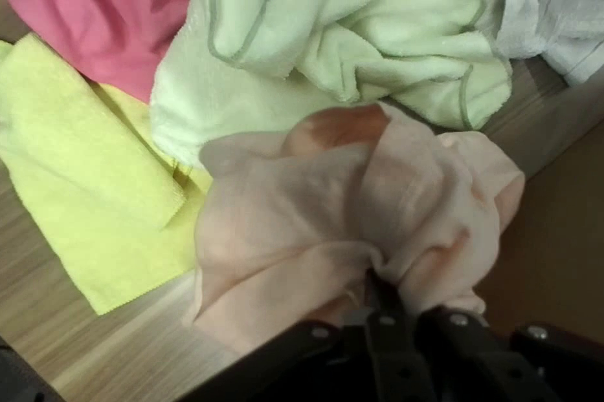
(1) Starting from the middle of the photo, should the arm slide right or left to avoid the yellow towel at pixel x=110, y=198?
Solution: Right
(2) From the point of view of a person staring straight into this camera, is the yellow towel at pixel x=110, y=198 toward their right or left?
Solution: Right
